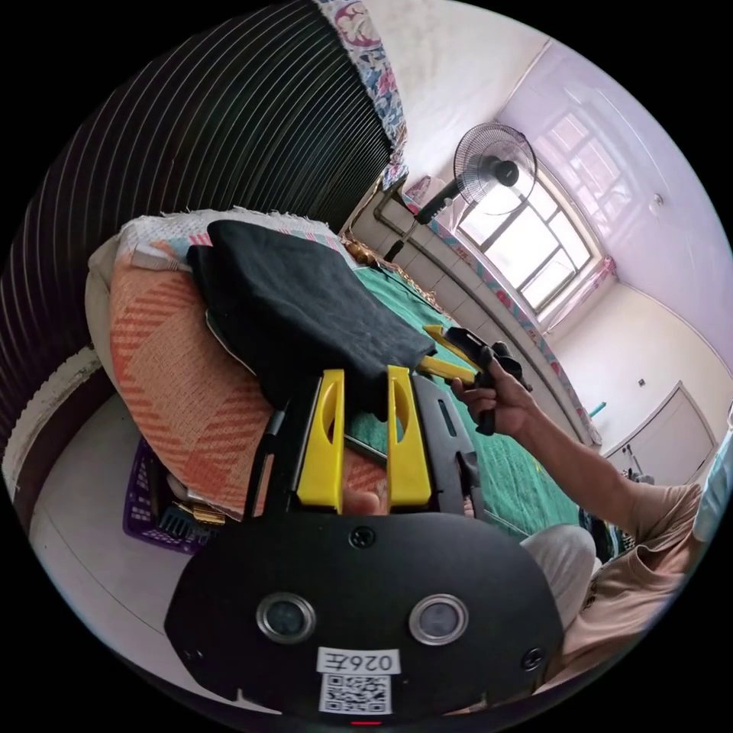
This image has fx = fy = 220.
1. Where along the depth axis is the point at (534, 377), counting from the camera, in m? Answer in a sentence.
The range from the camera to the point at (534, 377) is 2.28 meters.
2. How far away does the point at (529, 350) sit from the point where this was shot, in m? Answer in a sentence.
The point at (529, 350) is at a depth of 2.10 meters.
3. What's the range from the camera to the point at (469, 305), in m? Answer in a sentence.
By my estimate, the point at (469, 305) is 2.03 meters from the camera.
